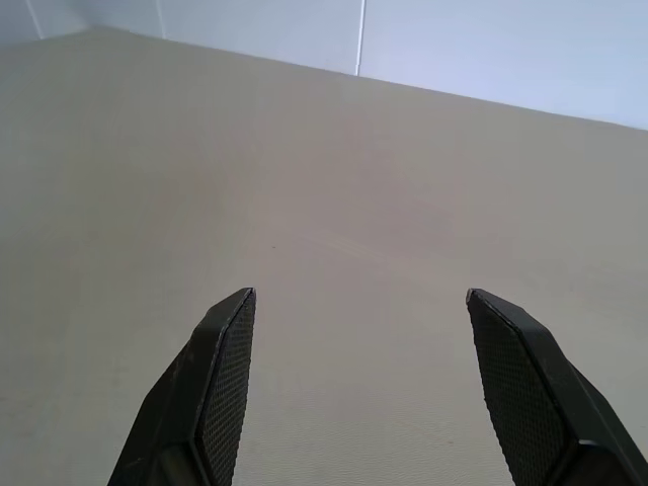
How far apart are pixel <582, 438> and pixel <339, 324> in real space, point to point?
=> 16.9 centimetres
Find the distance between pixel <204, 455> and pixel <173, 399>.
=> 1.0 centimetres
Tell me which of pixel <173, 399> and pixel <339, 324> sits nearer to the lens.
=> pixel <173, 399>
